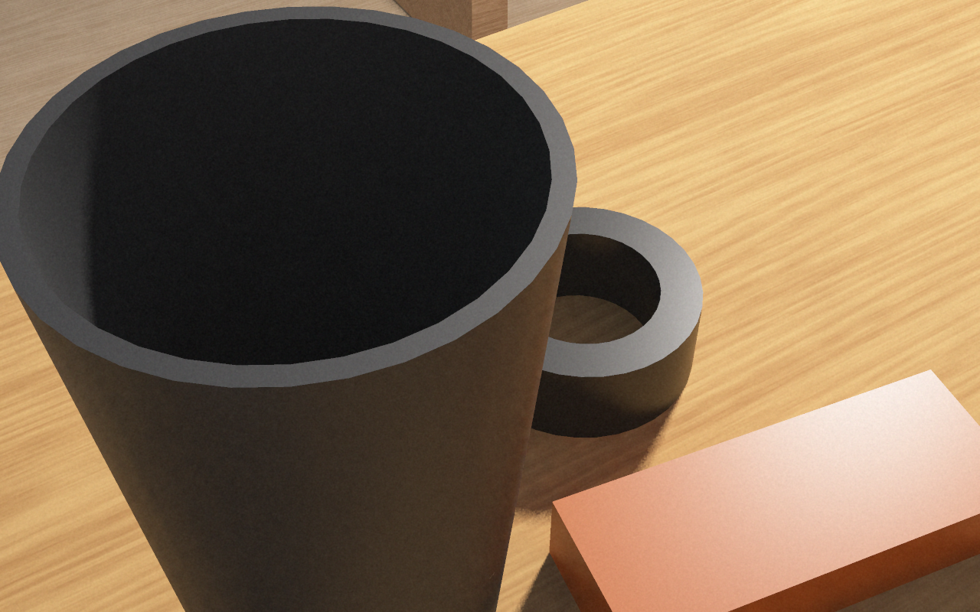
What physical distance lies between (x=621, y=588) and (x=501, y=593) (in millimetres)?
28

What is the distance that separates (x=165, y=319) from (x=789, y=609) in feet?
0.39

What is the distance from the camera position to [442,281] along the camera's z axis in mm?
199

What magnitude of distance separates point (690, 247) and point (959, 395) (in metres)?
0.07

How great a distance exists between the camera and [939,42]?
362 mm

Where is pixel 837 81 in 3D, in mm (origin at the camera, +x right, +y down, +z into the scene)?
(93, -60, 349)

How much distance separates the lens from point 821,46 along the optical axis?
36.0 cm

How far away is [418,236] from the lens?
0.20 meters

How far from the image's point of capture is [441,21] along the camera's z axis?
1.73m

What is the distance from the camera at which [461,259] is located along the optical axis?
193 mm

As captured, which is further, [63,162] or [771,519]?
[771,519]

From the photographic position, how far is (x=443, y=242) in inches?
7.62

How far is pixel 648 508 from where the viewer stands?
234mm

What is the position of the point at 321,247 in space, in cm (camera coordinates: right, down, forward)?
(-2.6, -0.9, 20.1)

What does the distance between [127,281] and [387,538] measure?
5.4 centimetres

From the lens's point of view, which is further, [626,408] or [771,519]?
[626,408]

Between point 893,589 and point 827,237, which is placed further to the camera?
point 827,237

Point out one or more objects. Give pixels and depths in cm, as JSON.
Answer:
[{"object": "cup", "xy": [292, 256], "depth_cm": 20.1}]
